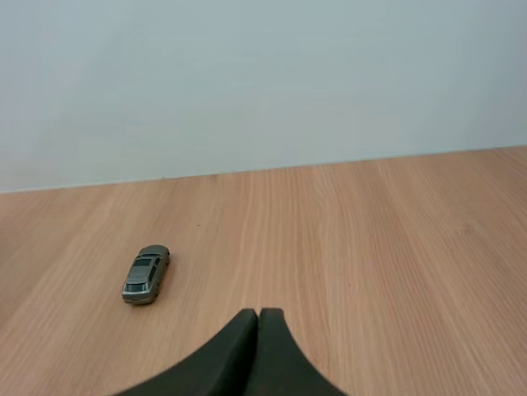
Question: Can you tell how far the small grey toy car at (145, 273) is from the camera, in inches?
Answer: 11.7in

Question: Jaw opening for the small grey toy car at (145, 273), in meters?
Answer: 0.028m

